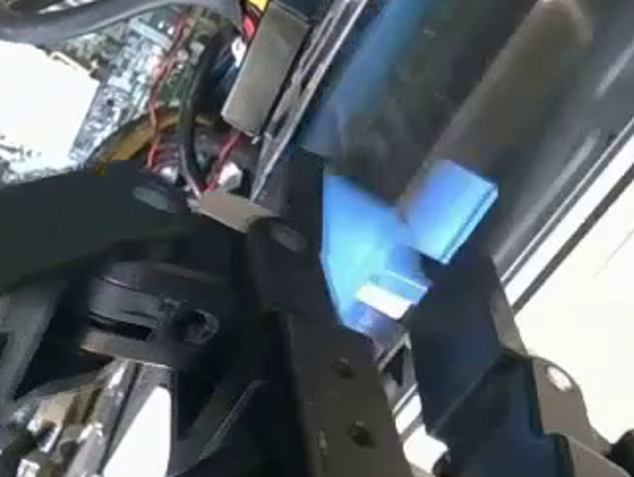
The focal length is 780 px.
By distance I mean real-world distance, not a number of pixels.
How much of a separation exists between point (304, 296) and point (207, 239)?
0.016 m

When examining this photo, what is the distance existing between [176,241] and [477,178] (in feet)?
0.359

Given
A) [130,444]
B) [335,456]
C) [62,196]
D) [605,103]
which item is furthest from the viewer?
[130,444]

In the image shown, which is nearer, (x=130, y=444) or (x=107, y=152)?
(x=130, y=444)

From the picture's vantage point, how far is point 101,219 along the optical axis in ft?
0.327

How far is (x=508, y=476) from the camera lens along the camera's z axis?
105 millimetres

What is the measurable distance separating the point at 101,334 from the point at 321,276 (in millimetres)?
31

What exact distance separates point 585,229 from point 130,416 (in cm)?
14.5

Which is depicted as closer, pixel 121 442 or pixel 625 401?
pixel 121 442

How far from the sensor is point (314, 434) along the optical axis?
7.8 cm

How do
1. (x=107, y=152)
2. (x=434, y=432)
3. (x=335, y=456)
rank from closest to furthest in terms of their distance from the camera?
1. (x=335, y=456)
2. (x=434, y=432)
3. (x=107, y=152)

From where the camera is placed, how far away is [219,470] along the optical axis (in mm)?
79

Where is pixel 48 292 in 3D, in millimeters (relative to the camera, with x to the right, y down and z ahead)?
(-30, 6, 89)

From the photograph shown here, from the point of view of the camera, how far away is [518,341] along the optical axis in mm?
126

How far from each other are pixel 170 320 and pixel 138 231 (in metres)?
0.014

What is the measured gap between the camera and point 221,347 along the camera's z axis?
4.25 inches

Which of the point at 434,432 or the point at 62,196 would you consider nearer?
the point at 62,196

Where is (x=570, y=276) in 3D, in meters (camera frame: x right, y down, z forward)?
(0.128, 0.019, 0.389)

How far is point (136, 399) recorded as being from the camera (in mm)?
244

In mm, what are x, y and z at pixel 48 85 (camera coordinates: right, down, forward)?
(-111, -63, 329)

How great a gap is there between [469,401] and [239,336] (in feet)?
0.139

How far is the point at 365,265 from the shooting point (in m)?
0.204

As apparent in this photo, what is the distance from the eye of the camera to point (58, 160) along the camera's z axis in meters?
0.345
